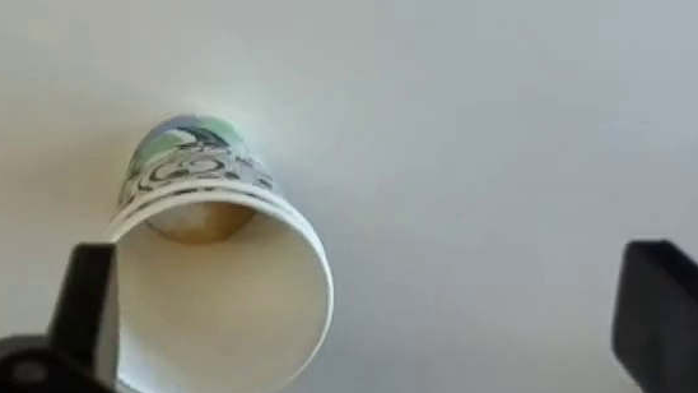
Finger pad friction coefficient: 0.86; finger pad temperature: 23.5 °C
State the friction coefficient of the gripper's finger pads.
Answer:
0.86
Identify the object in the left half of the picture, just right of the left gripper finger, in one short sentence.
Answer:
It is a paper cup with a patterned outside and a white rim.
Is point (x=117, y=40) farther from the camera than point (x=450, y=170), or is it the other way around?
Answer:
Point (x=450, y=170).
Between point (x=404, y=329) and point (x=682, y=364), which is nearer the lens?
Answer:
Point (x=682, y=364).
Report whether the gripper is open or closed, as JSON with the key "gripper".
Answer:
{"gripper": "open"}
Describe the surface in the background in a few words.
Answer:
A plain, pale grey-white surface
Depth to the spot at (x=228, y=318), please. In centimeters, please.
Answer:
42.3 centimetres.
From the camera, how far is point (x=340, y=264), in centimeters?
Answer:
48.2 centimetres.
